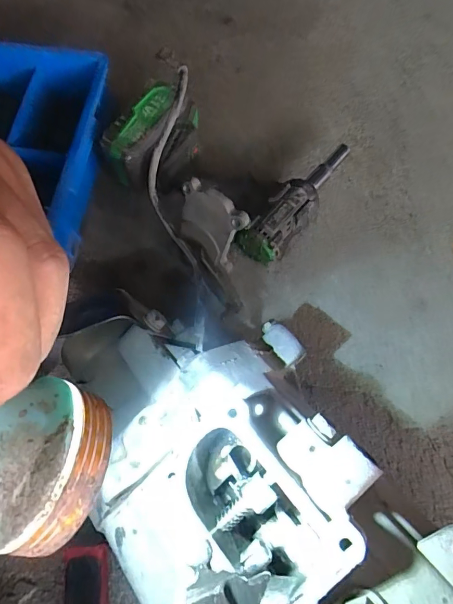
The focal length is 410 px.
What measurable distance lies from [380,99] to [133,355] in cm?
54.4

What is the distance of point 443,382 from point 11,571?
0.496 m

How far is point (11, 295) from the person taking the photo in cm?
8.7

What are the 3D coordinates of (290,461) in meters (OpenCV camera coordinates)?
(0.037, 0.092, 0.236)

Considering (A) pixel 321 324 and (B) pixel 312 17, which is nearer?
(A) pixel 321 324

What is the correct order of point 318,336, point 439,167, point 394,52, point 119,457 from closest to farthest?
point 119,457 < point 318,336 < point 439,167 < point 394,52

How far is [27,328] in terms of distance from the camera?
9.3 cm

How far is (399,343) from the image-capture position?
48.4 centimetres

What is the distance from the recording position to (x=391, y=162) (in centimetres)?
57.2

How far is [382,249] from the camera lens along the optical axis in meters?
0.526

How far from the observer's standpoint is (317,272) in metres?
0.508

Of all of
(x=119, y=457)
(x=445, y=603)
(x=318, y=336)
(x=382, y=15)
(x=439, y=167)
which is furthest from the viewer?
(x=382, y=15)

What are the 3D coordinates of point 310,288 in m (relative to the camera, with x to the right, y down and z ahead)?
(0.102, -0.016, 0.499)

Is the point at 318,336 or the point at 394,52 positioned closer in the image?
the point at 318,336

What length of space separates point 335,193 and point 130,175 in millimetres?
270

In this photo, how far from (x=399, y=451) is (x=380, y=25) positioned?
2.343 ft

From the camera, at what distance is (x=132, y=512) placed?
11.55 inches

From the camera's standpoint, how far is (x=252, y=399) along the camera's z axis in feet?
0.912

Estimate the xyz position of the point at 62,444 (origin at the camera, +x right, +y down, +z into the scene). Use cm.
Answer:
(-4.7, 4.1, 11.8)

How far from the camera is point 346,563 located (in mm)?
205

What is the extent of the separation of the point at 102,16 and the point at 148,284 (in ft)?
1.816

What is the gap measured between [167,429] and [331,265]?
315 mm

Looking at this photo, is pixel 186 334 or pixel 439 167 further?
pixel 439 167
